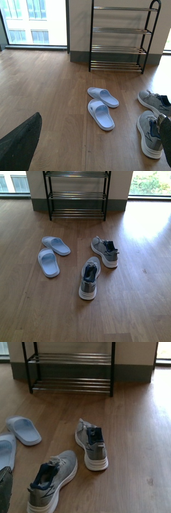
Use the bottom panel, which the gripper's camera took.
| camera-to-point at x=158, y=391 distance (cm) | 143 |
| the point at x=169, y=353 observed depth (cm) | 196 |
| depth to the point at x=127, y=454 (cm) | 91 |
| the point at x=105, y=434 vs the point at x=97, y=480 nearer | point at x=97, y=480 |
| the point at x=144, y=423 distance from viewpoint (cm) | 111 |
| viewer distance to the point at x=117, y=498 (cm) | 73 |
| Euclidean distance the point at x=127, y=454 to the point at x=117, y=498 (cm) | 22 |
